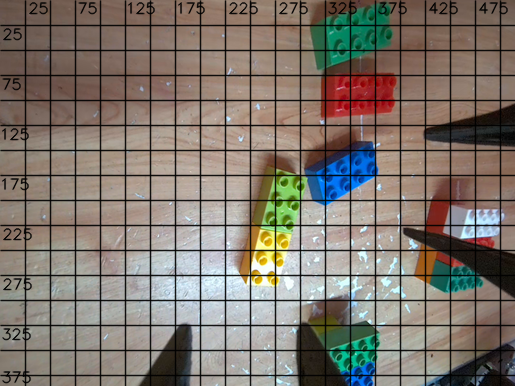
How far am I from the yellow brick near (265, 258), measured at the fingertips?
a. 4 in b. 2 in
a.
